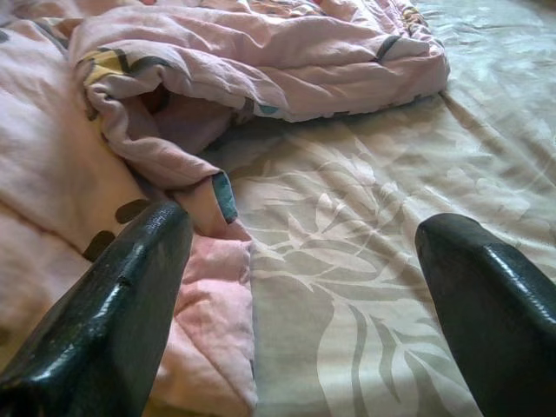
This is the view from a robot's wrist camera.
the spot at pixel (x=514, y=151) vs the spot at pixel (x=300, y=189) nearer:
the spot at pixel (x=300, y=189)
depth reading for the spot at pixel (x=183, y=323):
6.8 in
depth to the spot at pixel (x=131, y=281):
2.6 in
